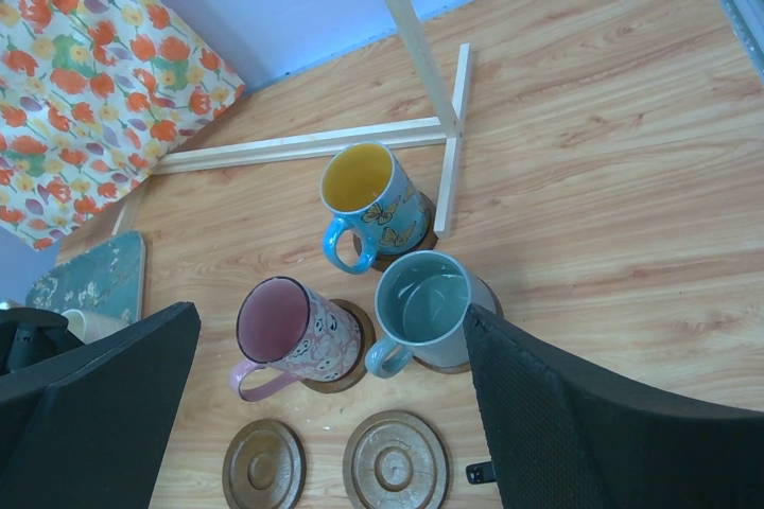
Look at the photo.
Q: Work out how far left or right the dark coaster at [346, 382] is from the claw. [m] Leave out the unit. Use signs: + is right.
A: +0.008
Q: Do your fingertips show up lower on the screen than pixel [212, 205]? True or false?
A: True
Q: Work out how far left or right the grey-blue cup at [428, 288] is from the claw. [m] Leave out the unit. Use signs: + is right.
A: +0.095
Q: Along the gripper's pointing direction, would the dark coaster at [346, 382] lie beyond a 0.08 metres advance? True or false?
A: True
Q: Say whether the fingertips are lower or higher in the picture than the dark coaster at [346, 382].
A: Higher
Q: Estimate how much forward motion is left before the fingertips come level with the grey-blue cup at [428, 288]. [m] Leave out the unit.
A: 0.205
